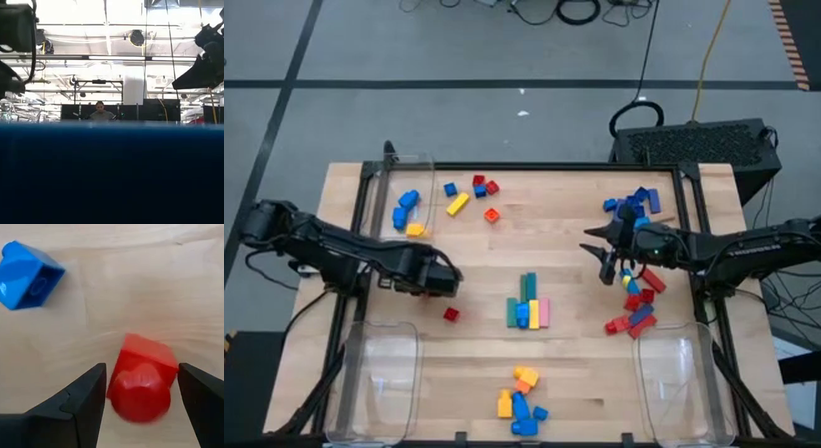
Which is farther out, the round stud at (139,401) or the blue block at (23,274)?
blue block

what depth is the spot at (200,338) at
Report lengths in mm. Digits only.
132

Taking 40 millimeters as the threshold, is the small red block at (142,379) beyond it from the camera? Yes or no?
Yes.

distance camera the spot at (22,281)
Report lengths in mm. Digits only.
112

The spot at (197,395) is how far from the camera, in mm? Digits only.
79

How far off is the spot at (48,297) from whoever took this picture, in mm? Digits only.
143

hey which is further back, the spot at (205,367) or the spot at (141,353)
spot at (205,367)

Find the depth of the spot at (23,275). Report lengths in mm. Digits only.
111

